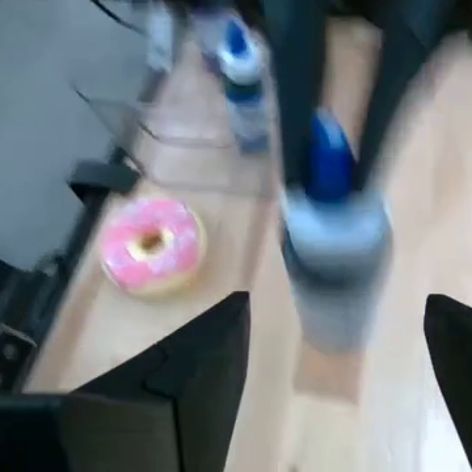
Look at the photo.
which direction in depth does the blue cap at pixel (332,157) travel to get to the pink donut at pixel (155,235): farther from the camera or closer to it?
Farther.

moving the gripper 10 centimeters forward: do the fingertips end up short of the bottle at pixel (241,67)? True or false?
True.

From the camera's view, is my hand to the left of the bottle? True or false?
False.

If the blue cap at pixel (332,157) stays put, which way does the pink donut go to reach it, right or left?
Right.

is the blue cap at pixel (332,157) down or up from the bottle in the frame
Down.

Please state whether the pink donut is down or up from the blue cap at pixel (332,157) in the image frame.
Down.

